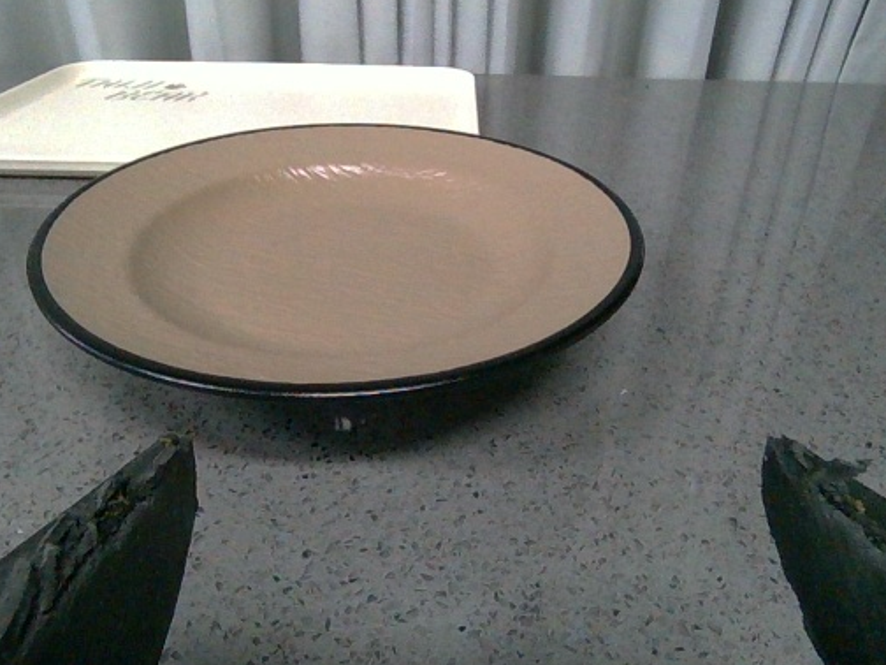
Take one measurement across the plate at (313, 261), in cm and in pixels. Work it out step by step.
Physical size ≈ 20.9 cm
Edges: (29, 261), (640, 261)
Size in pixels = 640 − 29 = 611 px
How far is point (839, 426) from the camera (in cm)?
24.3
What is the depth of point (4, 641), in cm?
6.2
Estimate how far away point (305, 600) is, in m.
0.180
